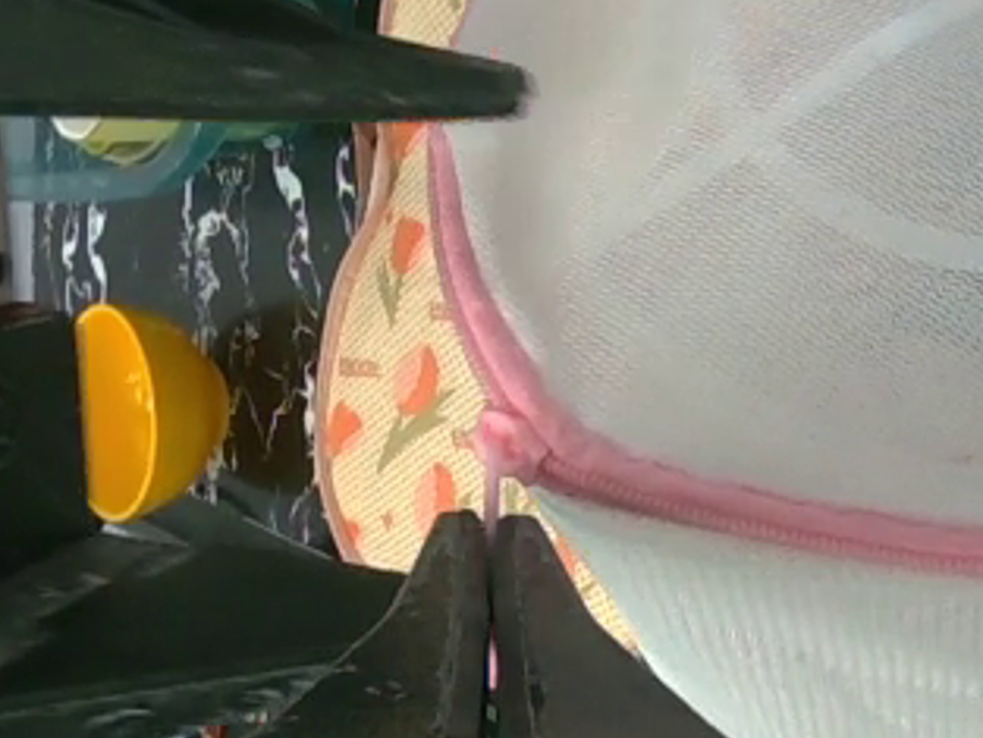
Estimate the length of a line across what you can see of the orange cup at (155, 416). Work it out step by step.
Actual size ≈ 9.3 cm
Opposite edges: (148, 314), (162, 502)
Size in pixels = √((162 − 148)² + (502 − 314)²) = 189 px
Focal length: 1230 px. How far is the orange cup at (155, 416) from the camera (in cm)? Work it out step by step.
Distance from the camera = focal length × actual size ÷ size in pixels = 1230 × 9.3 ÷ 189 = 60.5 cm
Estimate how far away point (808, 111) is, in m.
0.158
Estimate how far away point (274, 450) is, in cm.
61.6
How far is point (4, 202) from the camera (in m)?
0.189
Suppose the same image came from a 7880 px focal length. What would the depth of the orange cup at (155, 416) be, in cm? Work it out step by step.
Distance from the camera = focal length × actual size ÷ size in pixels = 7880 × 9.3 ÷ 189 = 387.7 cm
